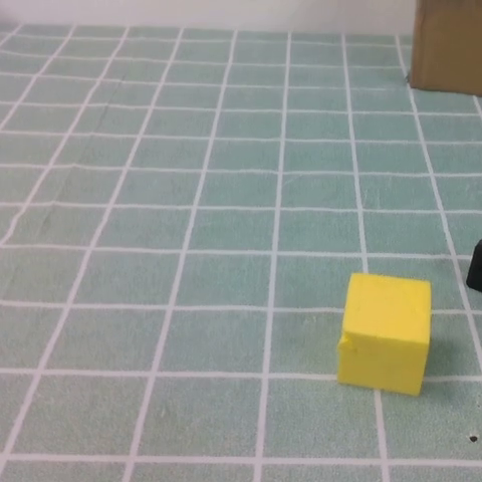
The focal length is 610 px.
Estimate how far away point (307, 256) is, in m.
0.326
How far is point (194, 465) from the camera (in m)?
0.233
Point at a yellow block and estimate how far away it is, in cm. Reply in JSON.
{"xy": [387, 332], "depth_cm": 24.0}
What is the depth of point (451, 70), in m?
0.461
